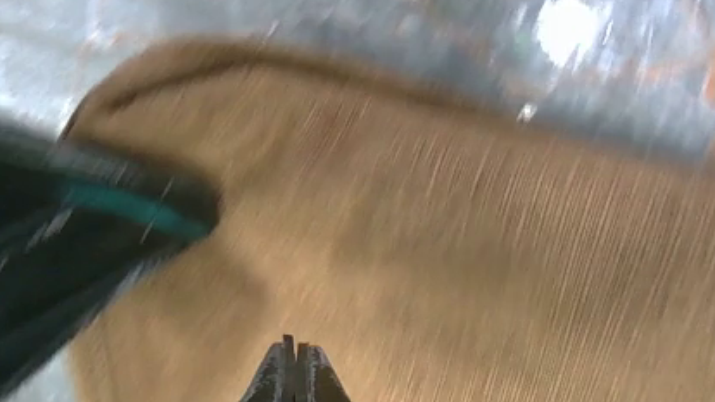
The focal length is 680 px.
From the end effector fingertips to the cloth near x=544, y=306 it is 6 centimetres.
